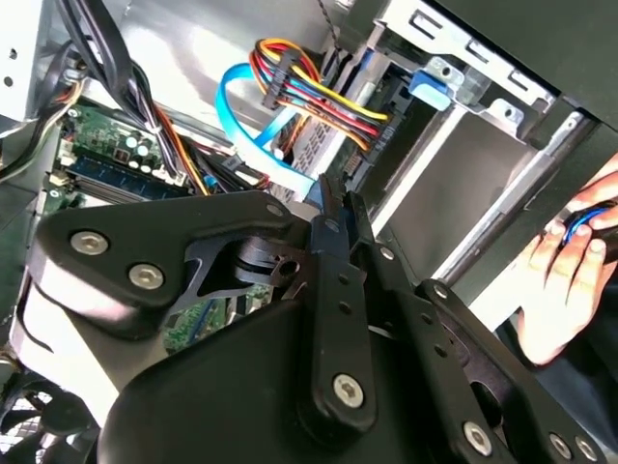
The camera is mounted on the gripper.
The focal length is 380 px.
I want to know how far the disk @ 311,147 is from the camera. In mm, please. Roughly is fine.

208

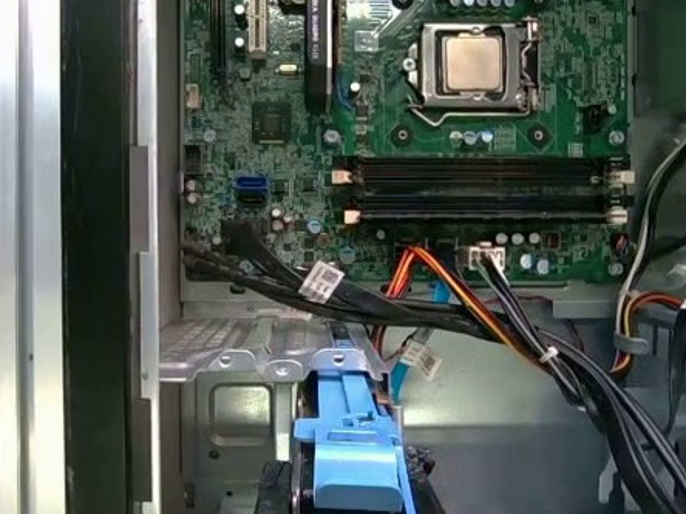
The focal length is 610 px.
I want to know how far the disk @ 357,482 is from the camera. In mm, please. Roughly is fine.

121

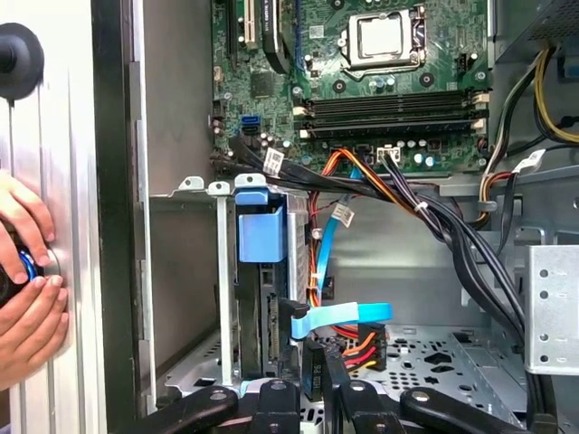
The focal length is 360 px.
I want to know how far point 244,16 is from the camera. In mm, please. Roughly is fine.

323

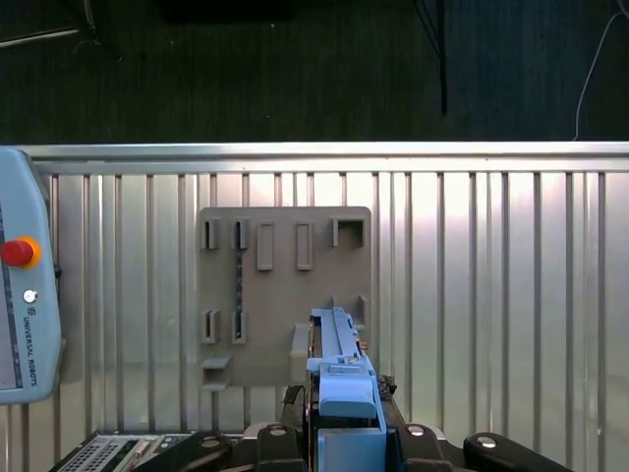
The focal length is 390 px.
I want to know how far the grey fixture plate @ 286,285 is from the camera. In mm, please. Roughly is fine.

464

